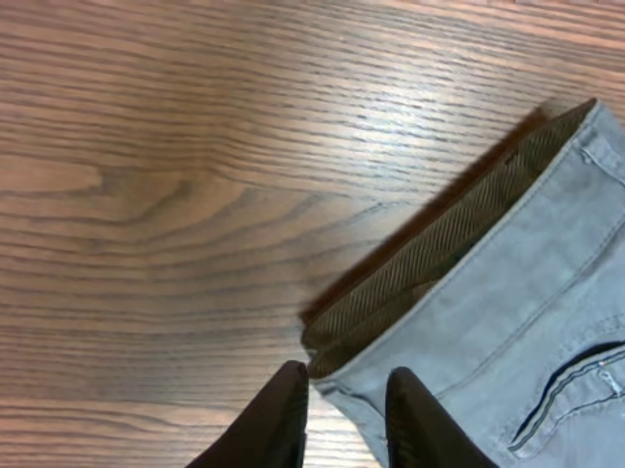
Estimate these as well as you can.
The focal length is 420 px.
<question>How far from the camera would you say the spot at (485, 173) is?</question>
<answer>8.0 in</answer>
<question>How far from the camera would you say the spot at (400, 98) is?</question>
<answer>7.9 in</answer>
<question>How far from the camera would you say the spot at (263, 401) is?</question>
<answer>2.9 in</answer>
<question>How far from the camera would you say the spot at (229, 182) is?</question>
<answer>8.1 in</answer>
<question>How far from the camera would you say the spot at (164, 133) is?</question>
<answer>7.9 in</answer>
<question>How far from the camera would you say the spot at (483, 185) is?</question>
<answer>7.9 in</answer>
